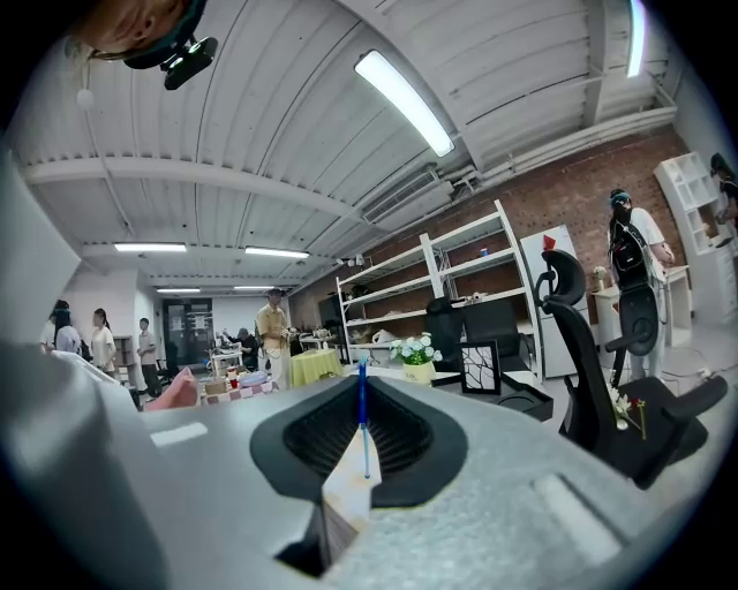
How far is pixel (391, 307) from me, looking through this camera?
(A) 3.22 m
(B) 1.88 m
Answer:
(A)
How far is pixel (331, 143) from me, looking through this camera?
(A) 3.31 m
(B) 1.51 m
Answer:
(B)
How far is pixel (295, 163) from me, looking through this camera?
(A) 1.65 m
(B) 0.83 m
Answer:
(A)
